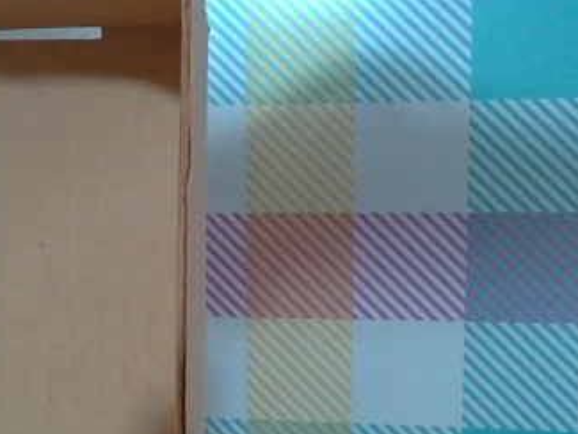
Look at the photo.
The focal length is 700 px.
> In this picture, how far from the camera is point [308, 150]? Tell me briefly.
Somewhere near 0.574 m.
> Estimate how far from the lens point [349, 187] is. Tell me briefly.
Maybe 0.578 m.
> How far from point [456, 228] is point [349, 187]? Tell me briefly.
Just about 0.090 m.
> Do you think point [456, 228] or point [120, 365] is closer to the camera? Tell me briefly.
Point [120, 365], I think.
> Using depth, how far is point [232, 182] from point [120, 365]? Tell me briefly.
0.459 m or so.
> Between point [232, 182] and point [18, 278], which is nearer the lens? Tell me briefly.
Point [18, 278], I think.
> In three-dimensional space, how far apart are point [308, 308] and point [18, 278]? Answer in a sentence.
My estimate is 0.471 m.
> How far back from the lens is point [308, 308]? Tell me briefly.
Looks like 0.583 m.
